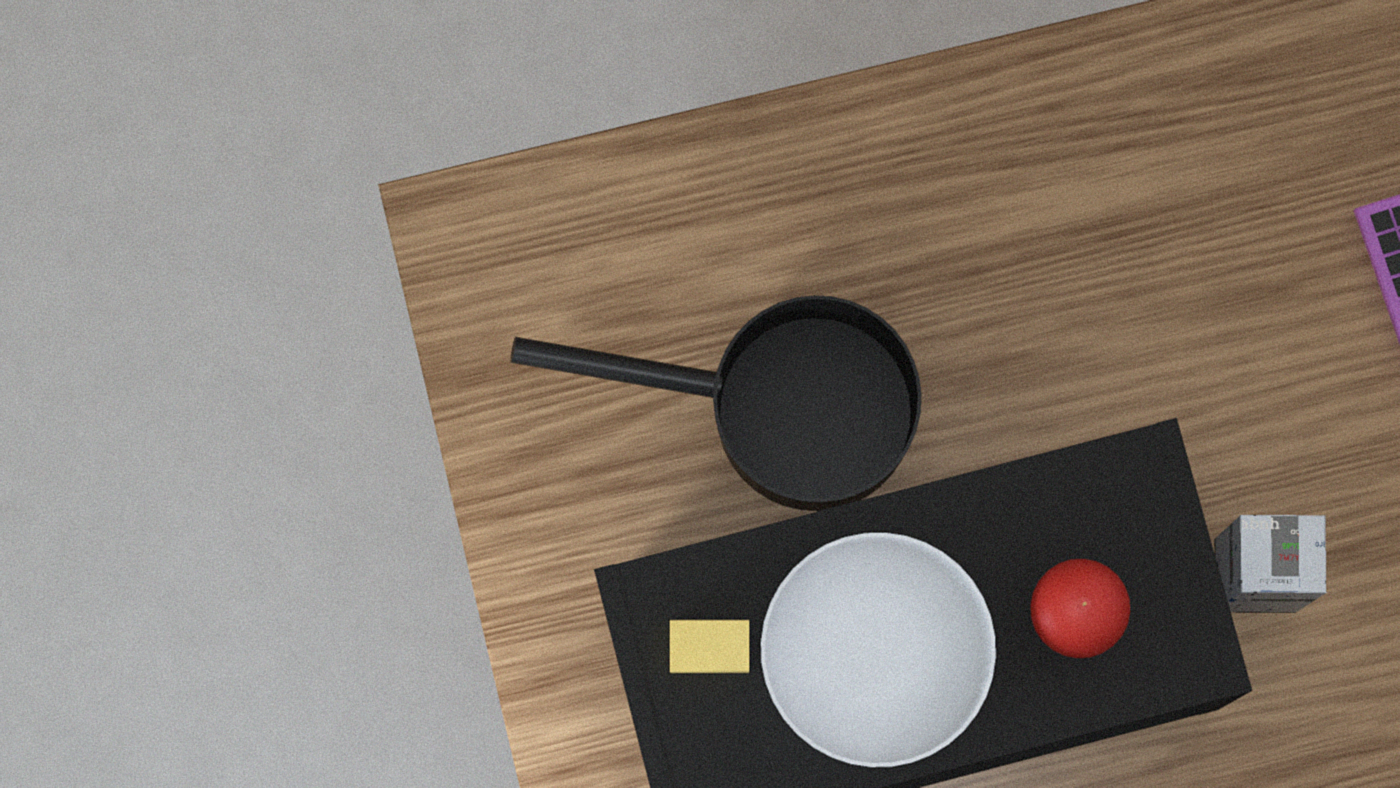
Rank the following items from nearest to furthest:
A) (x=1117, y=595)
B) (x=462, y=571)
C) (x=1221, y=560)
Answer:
1. (x=1117, y=595)
2. (x=1221, y=560)
3. (x=462, y=571)

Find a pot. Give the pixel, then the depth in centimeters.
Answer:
(789, 397), 368.7 centimeters

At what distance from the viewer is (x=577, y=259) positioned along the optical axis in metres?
3.708

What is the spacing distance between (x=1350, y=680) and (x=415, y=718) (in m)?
1.030

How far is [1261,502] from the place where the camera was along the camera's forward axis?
3677mm

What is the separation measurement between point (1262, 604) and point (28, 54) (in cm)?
146.1

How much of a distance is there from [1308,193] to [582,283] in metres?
0.615

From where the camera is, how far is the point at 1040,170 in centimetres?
371.5

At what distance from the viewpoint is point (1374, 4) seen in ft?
12.245

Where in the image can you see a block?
(709, 646)

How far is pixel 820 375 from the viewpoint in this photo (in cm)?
368.9

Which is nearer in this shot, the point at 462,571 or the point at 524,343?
the point at 524,343

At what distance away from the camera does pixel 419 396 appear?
4.323 metres

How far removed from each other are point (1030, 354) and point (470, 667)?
2.726 feet

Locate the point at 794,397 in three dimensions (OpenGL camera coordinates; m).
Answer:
(0.079, -0.003, -3.687)

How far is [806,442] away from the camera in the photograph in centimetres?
368.2

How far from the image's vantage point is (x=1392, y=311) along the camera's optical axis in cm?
368.4

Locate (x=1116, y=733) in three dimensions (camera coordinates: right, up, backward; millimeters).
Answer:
(343, -280, -3636)

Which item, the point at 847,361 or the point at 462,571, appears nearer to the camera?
the point at 847,361
